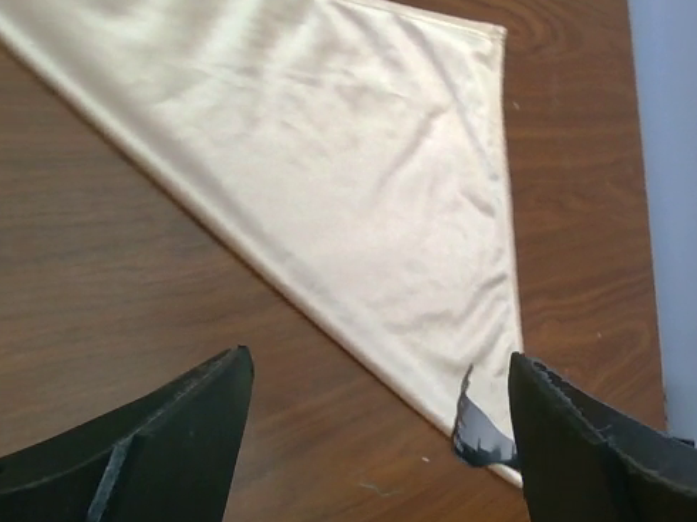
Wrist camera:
How far laterally do the gripper fingers have to travel to be aligned with the cloth at (319,117)? Use inches. Answer: left 2.2
What's the forward offset of the cloth at (319,117) from the fingertips along the tool axis? Use inches. Answer: 11.0
